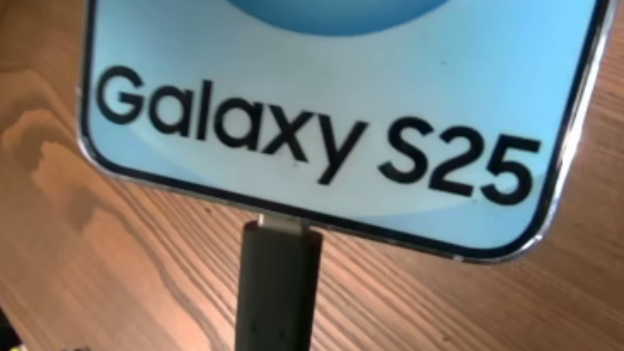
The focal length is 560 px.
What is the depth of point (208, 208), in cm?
42.1
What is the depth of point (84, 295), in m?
0.505
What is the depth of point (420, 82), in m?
0.070
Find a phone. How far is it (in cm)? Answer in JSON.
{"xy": [346, 38], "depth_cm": 7.1}
